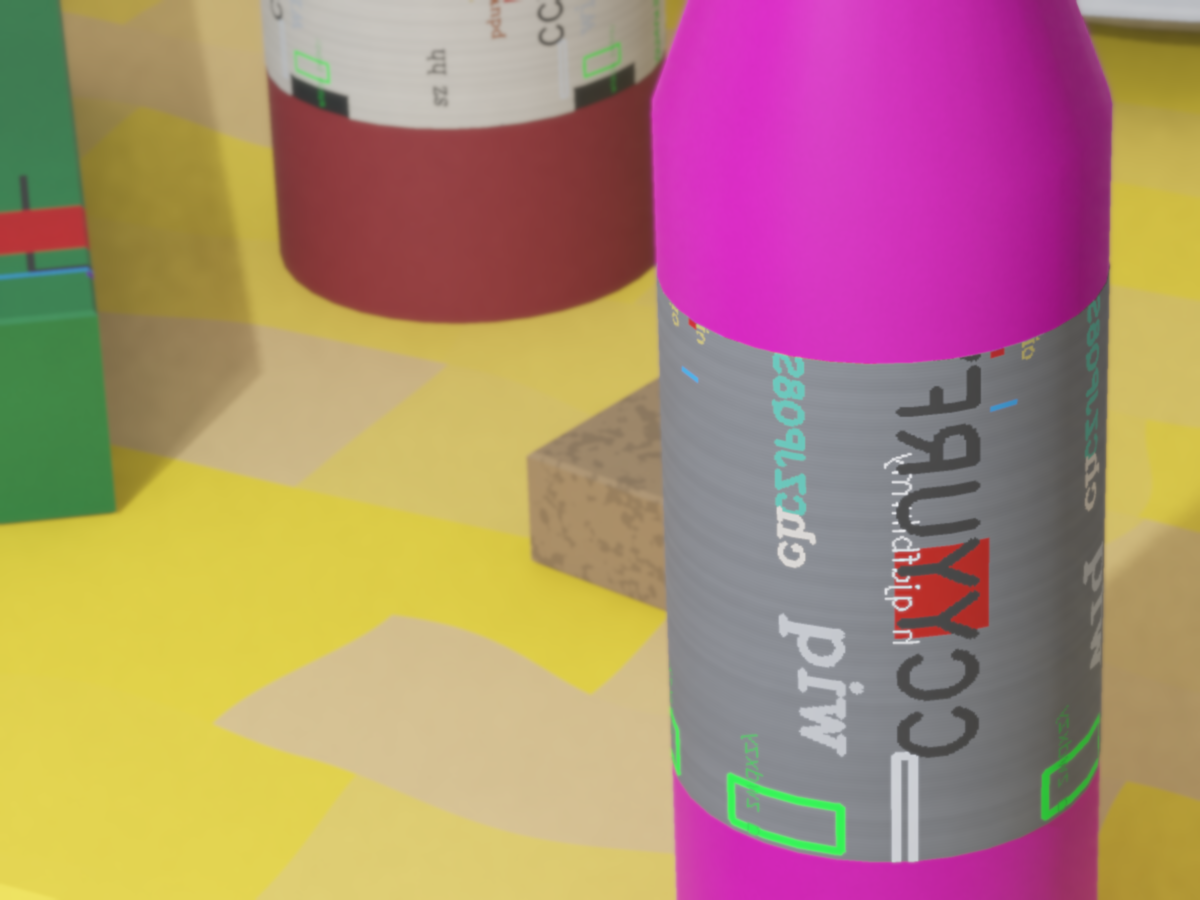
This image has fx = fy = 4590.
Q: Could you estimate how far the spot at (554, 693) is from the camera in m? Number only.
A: 0.737
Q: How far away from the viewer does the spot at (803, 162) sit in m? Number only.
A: 0.573
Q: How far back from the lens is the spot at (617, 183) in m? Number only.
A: 0.856
